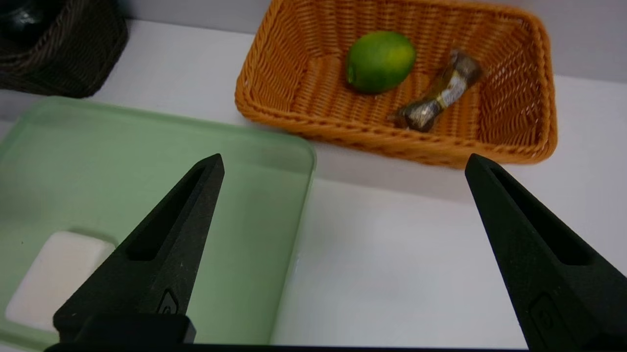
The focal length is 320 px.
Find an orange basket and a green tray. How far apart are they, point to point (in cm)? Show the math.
Orange basket: pixel (295, 96), depth ≈ 39.7 cm
Green tray: pixel (96, 158), depth ≈ 37.9 cm
Offset in the image plane ≈ 25.0 cm
Depth offset = 39.7 - 37.9 = 1.8 cm
Straight-line distance = √(offset in the image plane² + depth offset²) = √(25.0² + 1.8²) = 25.1 cm
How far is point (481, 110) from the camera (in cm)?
37.4
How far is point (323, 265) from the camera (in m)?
0.32
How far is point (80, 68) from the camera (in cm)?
38.0
